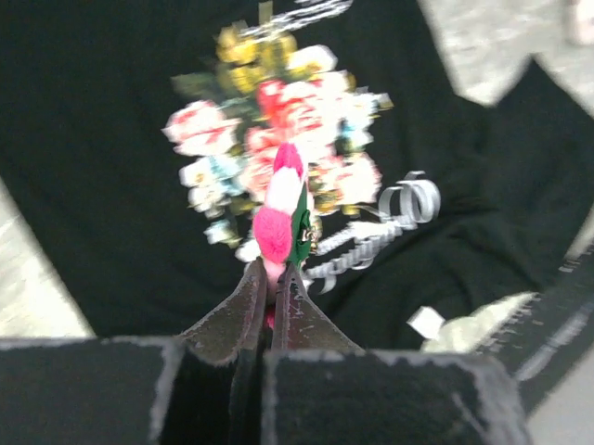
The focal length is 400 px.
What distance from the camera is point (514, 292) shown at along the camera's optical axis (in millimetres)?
470

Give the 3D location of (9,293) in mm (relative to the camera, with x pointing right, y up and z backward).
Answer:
(-234, -58, -321)

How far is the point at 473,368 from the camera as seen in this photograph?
3.3 centimetres

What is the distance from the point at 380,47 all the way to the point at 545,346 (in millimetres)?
408

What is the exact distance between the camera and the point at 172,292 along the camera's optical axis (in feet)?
1.156

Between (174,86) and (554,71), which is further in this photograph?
(554,71)

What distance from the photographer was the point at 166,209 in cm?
35.4

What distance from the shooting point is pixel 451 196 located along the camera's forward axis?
0.441m

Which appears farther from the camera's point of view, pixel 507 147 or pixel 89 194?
pixel 507 147

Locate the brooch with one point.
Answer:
[278,218]

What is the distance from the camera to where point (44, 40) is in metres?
0.324

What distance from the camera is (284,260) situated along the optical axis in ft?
0.423

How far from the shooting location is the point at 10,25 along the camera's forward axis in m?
0.317

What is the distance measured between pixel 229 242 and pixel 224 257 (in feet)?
0.048

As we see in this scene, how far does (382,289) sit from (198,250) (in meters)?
0.189

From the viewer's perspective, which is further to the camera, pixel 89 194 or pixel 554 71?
pixel 554 71

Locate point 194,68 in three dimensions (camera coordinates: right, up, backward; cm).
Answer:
(-9.2, 13.9, -36.0)

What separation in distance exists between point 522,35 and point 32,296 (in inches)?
23.12
